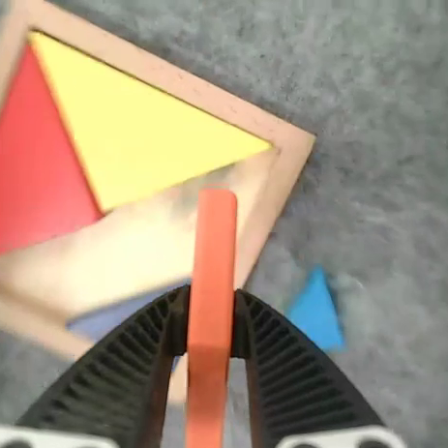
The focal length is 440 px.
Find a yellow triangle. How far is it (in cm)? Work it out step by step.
Position in the image: (142, 140)
Opposite edges: (97, 199), (151, 87)
Size in the image = sqrt((151 - 97)^2 + (199 - 87)^2) = 124 px
Actual size ≈ 4.9 cm
Distance = focal length * actual size / size in the image = 440 * 4.9 / 124 = 17.4 cm
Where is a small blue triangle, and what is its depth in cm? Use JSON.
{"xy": [312, 313], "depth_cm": 18.7}
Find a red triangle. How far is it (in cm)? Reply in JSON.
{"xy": [30, 197], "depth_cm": 17.8}
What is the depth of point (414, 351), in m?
0.196
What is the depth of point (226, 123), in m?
0.170
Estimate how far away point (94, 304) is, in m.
0.195
